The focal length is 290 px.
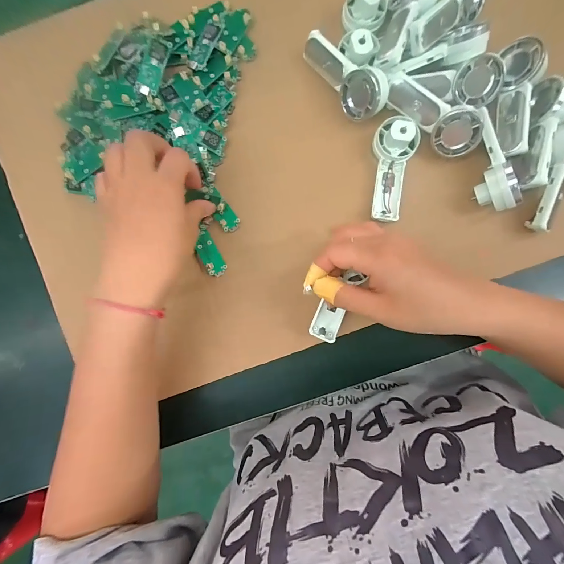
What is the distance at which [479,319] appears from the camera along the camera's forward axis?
0.693ft

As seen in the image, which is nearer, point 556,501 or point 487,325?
point 556,501

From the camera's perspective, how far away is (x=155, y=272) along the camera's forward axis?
20.1 cm

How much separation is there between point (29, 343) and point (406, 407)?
0.411 m

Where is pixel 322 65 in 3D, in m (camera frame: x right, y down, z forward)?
(0.038, -0.204, 0.271)

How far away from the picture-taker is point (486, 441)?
0.174m

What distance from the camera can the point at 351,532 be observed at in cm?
15.8

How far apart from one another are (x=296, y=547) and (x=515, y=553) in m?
0.104

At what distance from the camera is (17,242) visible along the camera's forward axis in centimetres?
29.0

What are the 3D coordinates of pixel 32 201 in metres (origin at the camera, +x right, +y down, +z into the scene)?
(-0.255, -0.082, 0.293)

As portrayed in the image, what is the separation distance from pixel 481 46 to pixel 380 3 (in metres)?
0.099

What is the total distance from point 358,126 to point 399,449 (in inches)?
10.87

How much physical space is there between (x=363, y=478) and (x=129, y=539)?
16.7 centimetres

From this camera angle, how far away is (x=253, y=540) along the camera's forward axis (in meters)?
0.169

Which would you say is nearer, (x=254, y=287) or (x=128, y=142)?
(x=128, y=142)

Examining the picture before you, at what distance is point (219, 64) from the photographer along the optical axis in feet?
0.907

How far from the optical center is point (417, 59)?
0.844 ft

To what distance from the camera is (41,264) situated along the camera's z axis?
0.289 meters

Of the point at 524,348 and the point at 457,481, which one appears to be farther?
the point at 524,348

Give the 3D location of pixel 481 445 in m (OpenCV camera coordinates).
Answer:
(0.120, 0.098, 0.173)

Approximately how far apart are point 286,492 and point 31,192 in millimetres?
362

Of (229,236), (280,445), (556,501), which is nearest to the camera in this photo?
(556,501)

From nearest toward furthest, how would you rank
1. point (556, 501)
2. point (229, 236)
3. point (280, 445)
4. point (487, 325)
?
point (556, 501) → point (487, 325) → point (280, 445) → point (229, 236)
